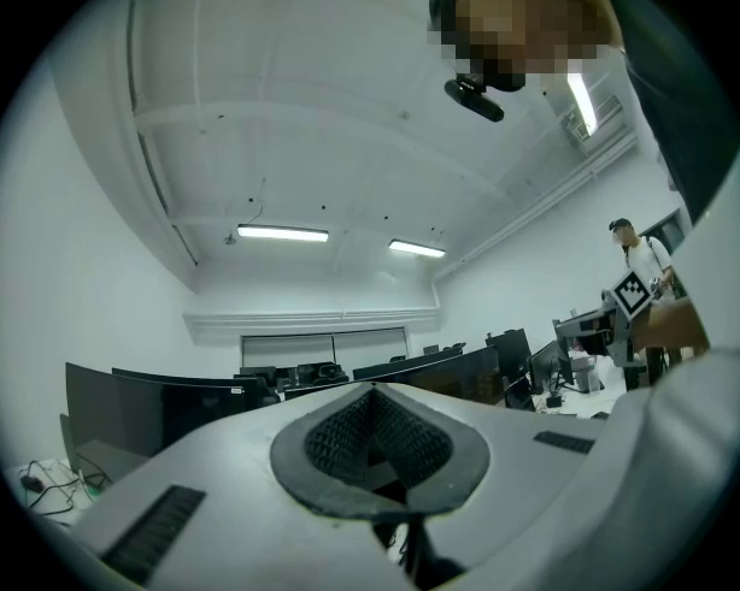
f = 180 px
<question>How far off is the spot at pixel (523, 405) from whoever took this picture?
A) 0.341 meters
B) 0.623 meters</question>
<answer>B) 0.623 meters</answer>
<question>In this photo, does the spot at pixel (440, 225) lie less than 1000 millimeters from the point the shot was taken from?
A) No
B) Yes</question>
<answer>A) No</answer>
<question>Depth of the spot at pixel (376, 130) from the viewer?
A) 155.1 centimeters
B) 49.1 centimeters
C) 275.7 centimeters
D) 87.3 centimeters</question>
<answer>A) 155.1 centimeters</answer>
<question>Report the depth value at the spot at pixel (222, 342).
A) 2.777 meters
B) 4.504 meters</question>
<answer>A) 2.777 meters</answer>
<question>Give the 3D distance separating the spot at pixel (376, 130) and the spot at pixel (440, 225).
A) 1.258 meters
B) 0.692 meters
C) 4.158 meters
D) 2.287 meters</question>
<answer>D) 2.287 meters</answer>
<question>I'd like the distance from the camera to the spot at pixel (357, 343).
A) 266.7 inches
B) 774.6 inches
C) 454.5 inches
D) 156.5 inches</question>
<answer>D) 156.5 inches</answer>
